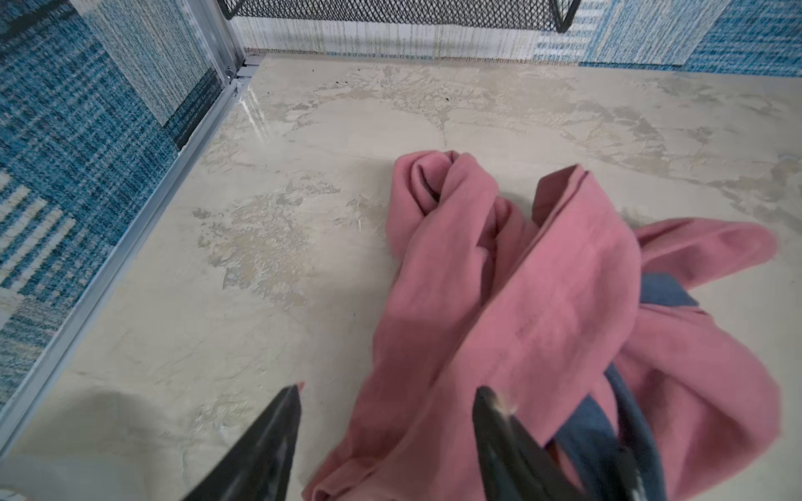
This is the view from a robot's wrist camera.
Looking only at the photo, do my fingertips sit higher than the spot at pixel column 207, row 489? Yes.
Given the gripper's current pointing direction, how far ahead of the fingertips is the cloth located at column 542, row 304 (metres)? 0.030 metres.
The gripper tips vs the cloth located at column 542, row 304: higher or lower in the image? Lower.
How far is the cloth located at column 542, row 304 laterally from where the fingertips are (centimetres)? Right 6.5 centimetres.
